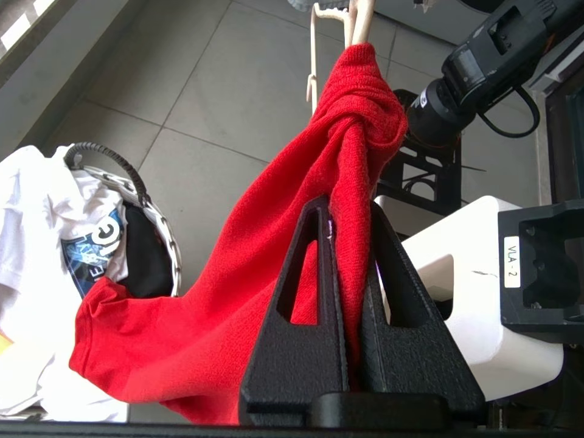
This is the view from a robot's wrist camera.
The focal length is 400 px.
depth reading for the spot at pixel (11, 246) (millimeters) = 596
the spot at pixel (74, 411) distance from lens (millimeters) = 522
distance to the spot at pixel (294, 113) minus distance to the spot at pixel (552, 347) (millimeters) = 980
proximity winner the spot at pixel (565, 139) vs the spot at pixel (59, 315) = spot at pixel (59, 315)
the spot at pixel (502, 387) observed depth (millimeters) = 300
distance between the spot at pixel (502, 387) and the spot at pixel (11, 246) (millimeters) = 657
